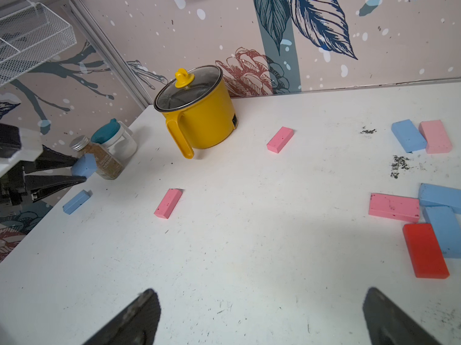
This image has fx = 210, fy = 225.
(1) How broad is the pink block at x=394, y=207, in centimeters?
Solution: That'd be about 3.2 centimeters.
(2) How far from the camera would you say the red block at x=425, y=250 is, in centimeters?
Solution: Looks like 25.2 centimeters.
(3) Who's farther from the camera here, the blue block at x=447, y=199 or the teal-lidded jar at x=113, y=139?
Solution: The teal-lidded jar is further away.
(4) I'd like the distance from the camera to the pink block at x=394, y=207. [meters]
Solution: 0.292 meters, roughly.
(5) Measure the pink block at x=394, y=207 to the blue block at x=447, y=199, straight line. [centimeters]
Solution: Looks like 6.6 centimeters.
